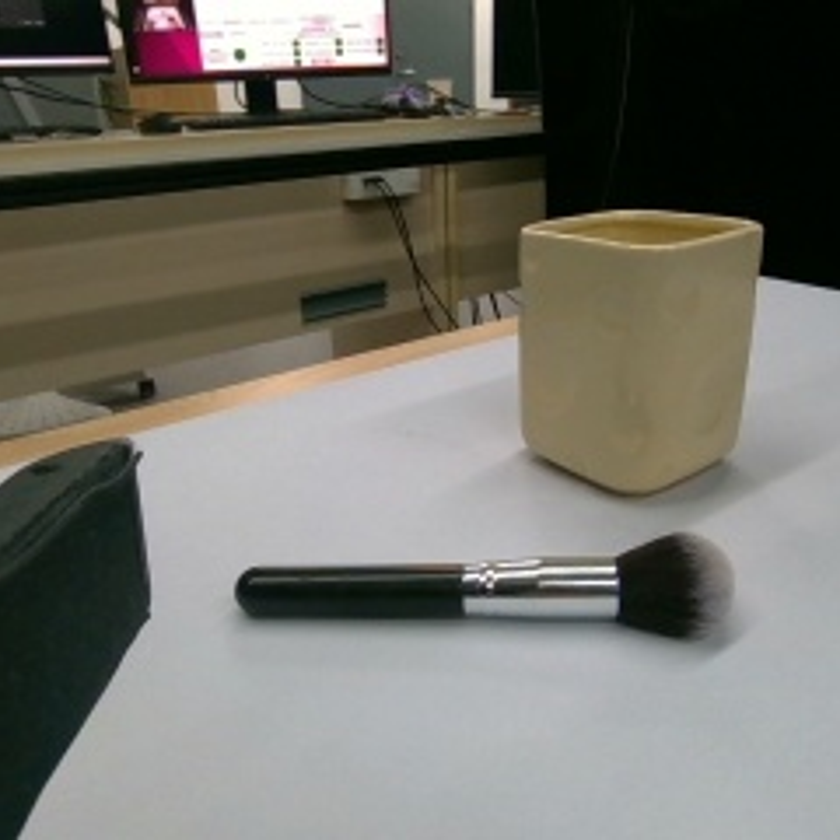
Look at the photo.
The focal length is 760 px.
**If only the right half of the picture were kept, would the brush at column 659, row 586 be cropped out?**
no

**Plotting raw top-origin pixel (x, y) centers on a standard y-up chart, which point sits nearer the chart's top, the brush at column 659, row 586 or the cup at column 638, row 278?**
the brush

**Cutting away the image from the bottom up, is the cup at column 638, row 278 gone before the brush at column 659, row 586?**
no

